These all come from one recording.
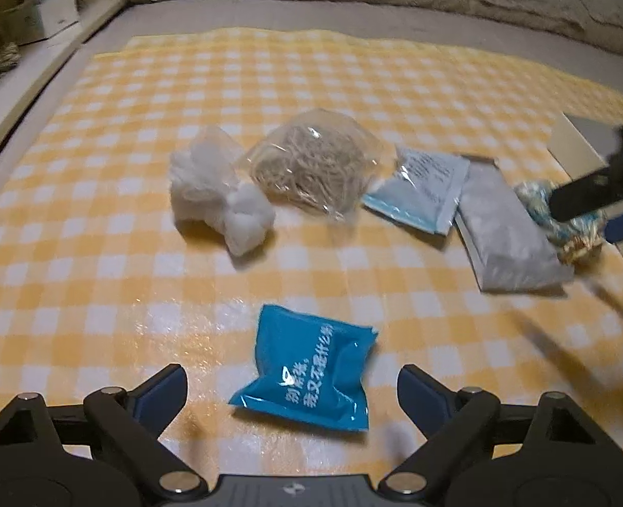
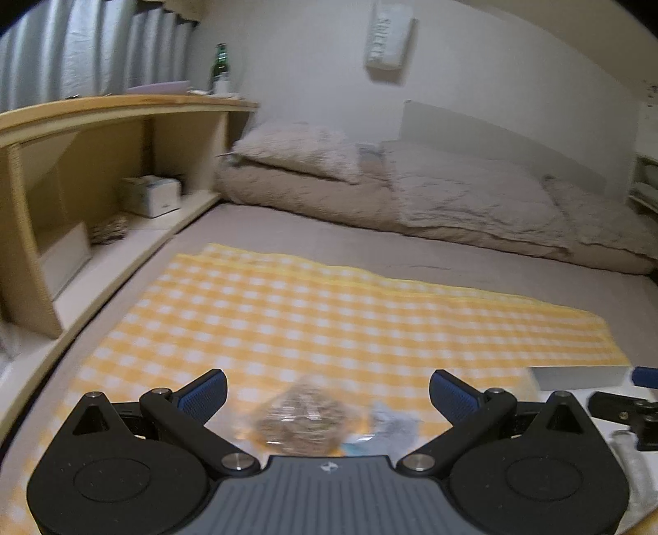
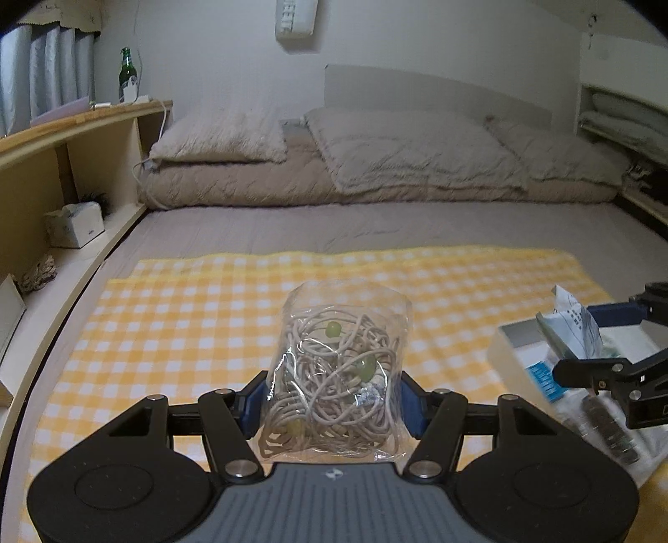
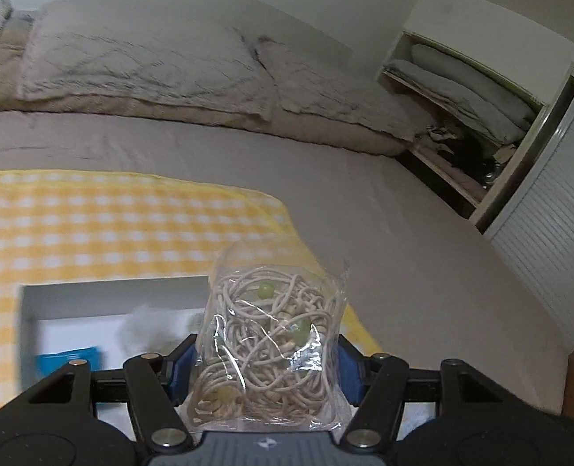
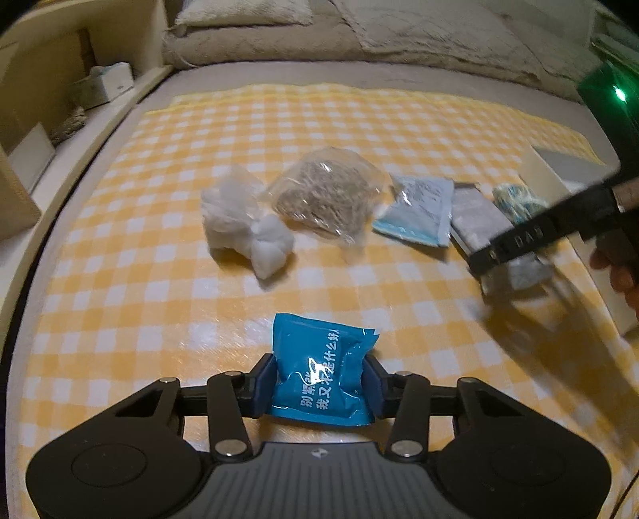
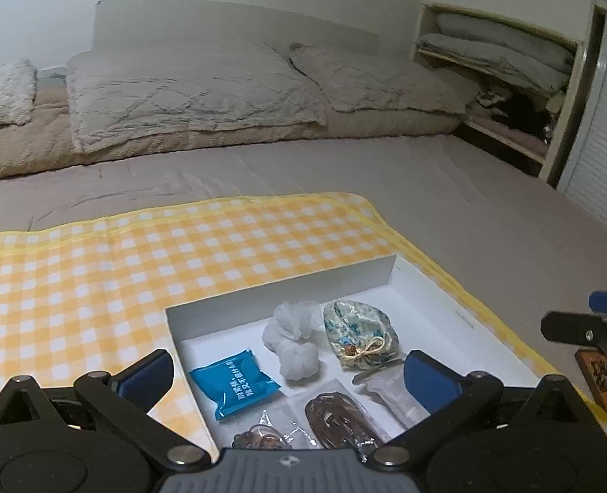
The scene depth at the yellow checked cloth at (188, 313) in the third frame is 0.415m.
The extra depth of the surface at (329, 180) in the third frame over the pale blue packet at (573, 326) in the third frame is 0.623m.
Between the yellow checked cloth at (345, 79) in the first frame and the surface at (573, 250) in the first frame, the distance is 0.326m.
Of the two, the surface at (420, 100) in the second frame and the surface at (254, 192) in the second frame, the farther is the surface at (420, 100) in the second frame.
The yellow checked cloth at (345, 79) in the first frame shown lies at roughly 0.440m from the camera.
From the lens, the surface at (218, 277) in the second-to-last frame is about 0.213m away.
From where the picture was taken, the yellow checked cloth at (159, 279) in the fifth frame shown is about 0.208m away.
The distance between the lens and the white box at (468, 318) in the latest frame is 0.383m.
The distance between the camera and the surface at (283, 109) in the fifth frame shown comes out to 0.403m.
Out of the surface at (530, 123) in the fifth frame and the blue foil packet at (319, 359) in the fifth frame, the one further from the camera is the surface at (530, 123) in the fifth frame.
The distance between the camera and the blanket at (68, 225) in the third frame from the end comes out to 0.362m.
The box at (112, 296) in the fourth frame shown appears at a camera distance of 0.284m.
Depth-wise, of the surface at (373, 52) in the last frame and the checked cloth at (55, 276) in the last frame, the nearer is the checked cloth at (55, 276) in the last frame.
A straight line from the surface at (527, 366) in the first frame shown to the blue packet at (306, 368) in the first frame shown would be 0.145m long.
